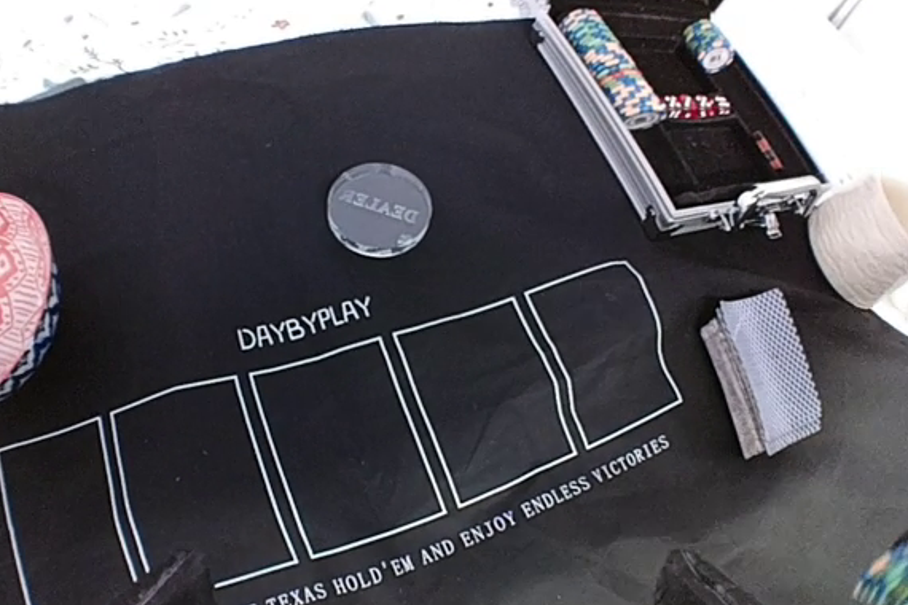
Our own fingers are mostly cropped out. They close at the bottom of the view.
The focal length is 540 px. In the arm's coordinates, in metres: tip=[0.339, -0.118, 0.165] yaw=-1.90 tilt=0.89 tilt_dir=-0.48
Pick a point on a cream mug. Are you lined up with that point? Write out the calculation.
Cream mug: pixel (873, 233)
Spot straight below the gripper: (377, 562)
Error right in the image ~ 0.345 m
Error up in the image ~ 0.189 m
Image right, in the arm's axes = (cos(yaw), sin(yaw)) = (cos(-1.90), sin(-1.90)) = (-0.323, -0.946)
Image up, in the arm's axes = (-sin(yaw), cos(yaw)) = (0.946, -0.323)
Move = error right * image right + error up * image up = 0.345 * (-0.323, -0.946) + 0.189 * (0.946, -0.323) = (0.067, -0.387) m
New position = tip + move = (0.339, -0.118) + (0.067, -0.387) = (0.406, -0.505) m
Length of the move = sqrt(0.067**2 + (-0.387)**2) = 0.393 m
Lined up (within 0.02 m)? 0.393 >= 0.02, so no
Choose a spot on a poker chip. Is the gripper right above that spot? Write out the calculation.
Poker chip: pixel (607, 61)
Spot straight below the gripper: (377, 562)
Error right in the image ~ 0.146 m
Error up in the image ~ 0.317 m
Image right, in the arm's axes = (cos(yaw), sin(yaw)) = (cos(-1.90), sin(-1.90)) = (-0.323, -0.946)
Image up, in the arm's axes = (-sin(yaw), cos(yaw)) = (0.946, -0.323)
Move = error right * image right + error up * image up = 0.146 * (-0.323, -0.946) + 0.317 * (0.946, -0.323) = (0.253, -0.241) m
New position = tip + move = (0.339, -0.118) + (0.253, -0.241) = (0.592, -0.359) m
Length of the move = sqrt(0.253**2 + (-0.241)**2) = 0.349 m
Lined up (within 0.02 m)? 0.349 >= 0.02, so no
